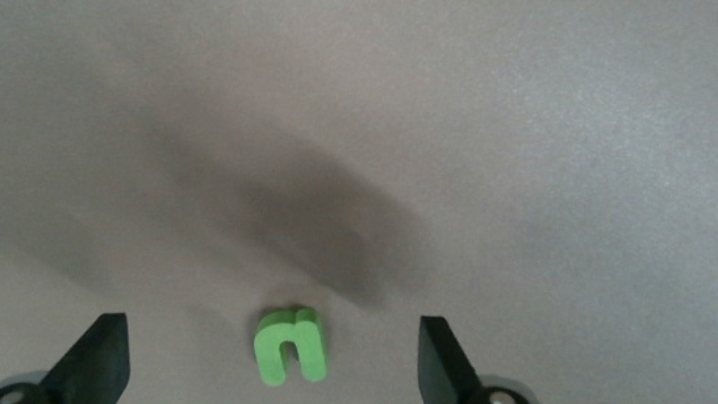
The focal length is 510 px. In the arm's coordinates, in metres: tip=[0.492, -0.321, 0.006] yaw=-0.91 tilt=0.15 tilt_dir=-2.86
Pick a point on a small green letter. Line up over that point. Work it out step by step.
Small green letter: pixel (299, 328)
Going straight down, the gripper lands at: (275, 334)
Error right in the picture ≈ 0.008 m
Error up in the picture ≈ 0.002 m
Picture right, in the arm's axes = (cos(yaw), sin(yaw)) = (cos(-0.91), sin(-0.91)) = (0.614, -0.790)
Picture up, in the arm's axes = (-sin(yaw), cos(yaw)) = (0.790, 0.614)
Move = error right · picture right + error up · picture up = 0.008 · (0.614, -0.790) + 0.002 · (0.790, 0.614) = (0.006, -0.005) m
Target = tip + move = (0.492, -0.321) + (0.006, -0.005) = (0.498, -0.326) m
Length of the move = √(0.006² + (-0.005)²) = 0.008 m
Lined up before moving (within 0.02 m)? 0.008 < 0.02, so yes
